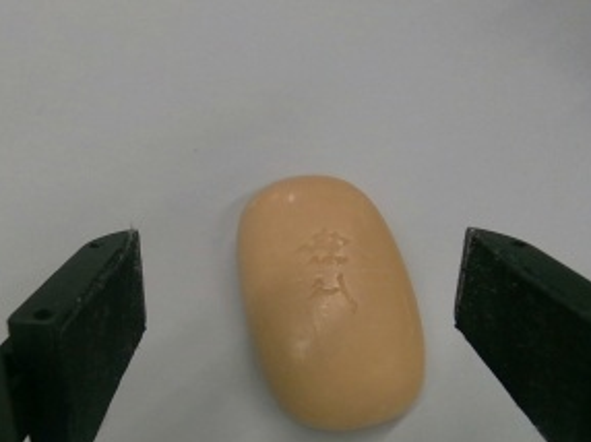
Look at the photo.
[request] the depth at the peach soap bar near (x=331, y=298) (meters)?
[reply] Depth: 0.141 meters.
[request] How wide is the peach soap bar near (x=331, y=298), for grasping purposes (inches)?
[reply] Close to 2.2 inches.
